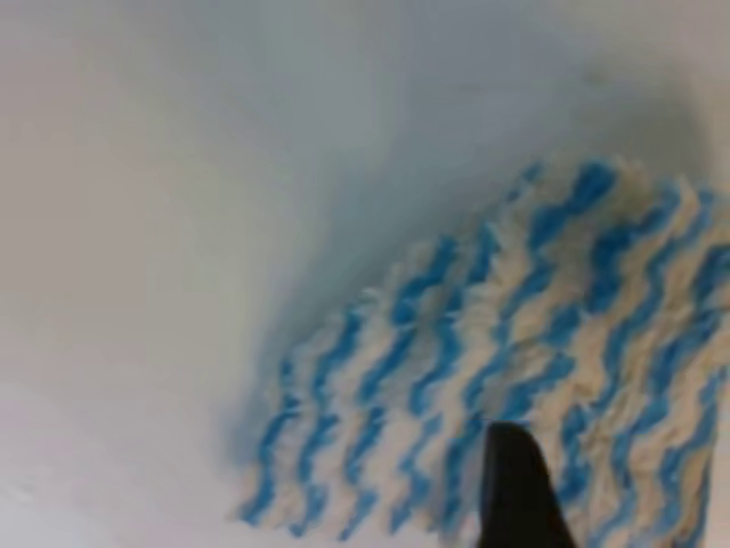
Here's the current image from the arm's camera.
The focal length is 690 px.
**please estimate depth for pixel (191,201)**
7.5 in from the camera.

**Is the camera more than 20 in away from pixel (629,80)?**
No.

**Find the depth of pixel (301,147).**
Maybe 7.4 in.

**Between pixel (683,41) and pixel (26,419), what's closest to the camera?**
Pretty sure it's pixel (683,41).

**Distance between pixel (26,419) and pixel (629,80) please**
Straight line: 7.4 in.

